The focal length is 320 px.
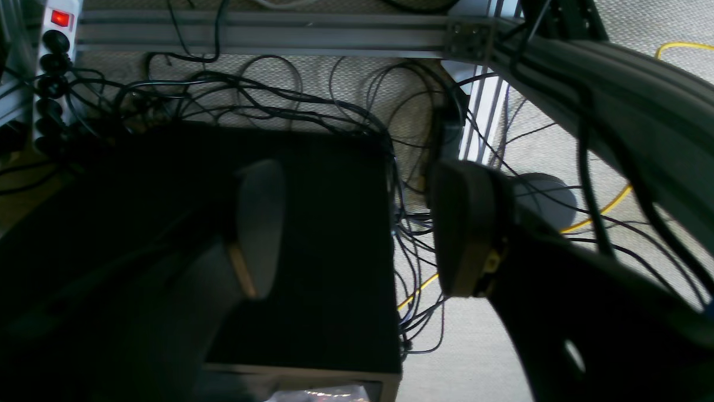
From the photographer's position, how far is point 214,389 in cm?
28.5

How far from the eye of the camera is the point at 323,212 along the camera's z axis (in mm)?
434

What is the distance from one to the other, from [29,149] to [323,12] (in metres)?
0.594

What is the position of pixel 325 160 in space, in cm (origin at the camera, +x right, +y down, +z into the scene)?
(-5.5, -7.0, 56.0)

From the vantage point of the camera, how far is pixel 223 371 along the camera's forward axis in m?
0.268

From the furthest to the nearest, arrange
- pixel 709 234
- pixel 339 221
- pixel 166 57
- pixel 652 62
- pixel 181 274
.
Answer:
1. pixel 166 57
2. pixel 339 221
3. pixel 652 62
4. pixel 709 234
5. pixel 181 274

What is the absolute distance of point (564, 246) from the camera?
67 millimetres

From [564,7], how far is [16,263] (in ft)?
2.054

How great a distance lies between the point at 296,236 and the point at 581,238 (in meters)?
0.645

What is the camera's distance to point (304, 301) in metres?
0.314

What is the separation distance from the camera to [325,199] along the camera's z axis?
459mm

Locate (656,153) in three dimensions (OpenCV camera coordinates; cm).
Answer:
(17.8, -2.8, 18.3)

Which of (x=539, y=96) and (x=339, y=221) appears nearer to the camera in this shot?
(x=539, y=96)

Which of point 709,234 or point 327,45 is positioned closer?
point 709,234

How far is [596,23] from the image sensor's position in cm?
28.0

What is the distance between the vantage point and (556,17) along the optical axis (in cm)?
30.4

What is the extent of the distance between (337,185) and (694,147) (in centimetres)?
39.0
